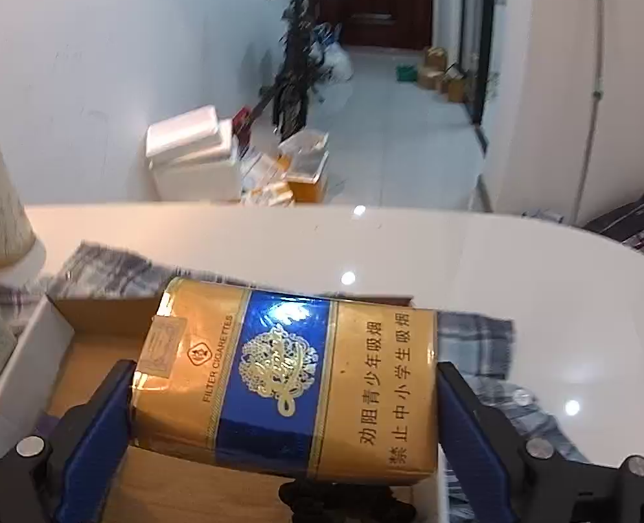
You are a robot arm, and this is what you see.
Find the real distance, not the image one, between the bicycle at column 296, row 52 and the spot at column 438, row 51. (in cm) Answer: 137 centimeters
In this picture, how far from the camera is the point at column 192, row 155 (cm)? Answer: 122 centimeters
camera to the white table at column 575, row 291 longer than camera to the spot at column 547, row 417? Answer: yes
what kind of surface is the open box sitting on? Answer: a glossy white tabletop
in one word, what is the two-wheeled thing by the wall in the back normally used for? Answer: riding
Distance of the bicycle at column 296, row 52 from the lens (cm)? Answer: 204 centimeters
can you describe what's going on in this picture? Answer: a gripper is holding a shiny gold and blue pack with chinese writing over an open cardboard box on a white table, with a plaid cloth nearby and a bike and some boxes in the background.
